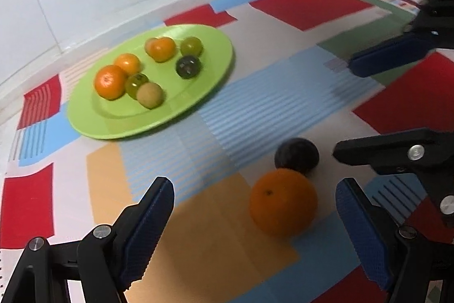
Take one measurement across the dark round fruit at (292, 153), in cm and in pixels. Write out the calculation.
True size: about 3.1 cm
Edges: (276, 150), (319, 160)
Size in pixels = sqrt((319 - 276)^2 + (160 - 150)^2) = 44 px
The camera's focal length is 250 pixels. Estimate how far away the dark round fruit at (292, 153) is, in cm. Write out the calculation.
Distance from the camera = focal length * true size / size in pixels = 250 * 3.1 / 44 = 17.6 cm
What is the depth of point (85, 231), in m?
0.157
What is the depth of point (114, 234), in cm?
7.0
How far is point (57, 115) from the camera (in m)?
0.277
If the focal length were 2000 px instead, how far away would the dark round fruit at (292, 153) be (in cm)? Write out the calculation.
Distance from the camera = focal length * true size / size in pixels = 2000 * 3.1 / 44 = 140.9 cm
